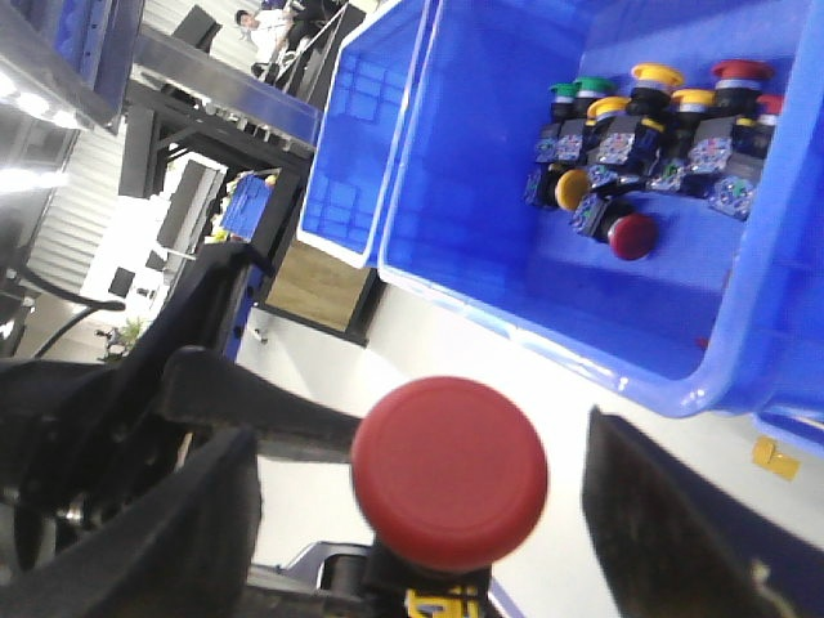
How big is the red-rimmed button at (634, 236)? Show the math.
Physical size ≈ 3.4 cm
Endpoints: (624, 216), (643, 255)
Size in the image = sqrt((643 - 624)^2 + (255 - 216)^2) = 43 px
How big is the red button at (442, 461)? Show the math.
Physical size ≈ 3.8 cm
Endpoints: (396, 390), (503, 556)
Size in the image = sqrt((503 - 396)^2 + (556 - 390)^2) = 197 px
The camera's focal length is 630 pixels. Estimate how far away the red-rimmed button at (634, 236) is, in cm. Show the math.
Depth = focal length * physical size / size in the image = 630 * 3.4 / 43 = 49.8 cm
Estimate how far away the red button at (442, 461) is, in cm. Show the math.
Depth = focal length * physical size / size in the image = 630 * 3.8 / 197 = 12.2 cm
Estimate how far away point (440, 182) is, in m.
0.615
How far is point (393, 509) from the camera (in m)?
0.120
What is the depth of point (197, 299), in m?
0.200
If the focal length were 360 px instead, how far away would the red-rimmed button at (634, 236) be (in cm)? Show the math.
Depth = focal length * physical size / size in the image = 360 * 3.4 / 43 = 28.5 cm
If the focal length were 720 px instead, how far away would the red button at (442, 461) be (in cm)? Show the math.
Depth = focal length * physical size / size in the image = 720 * 3.8 / 197 = 13.9 cm
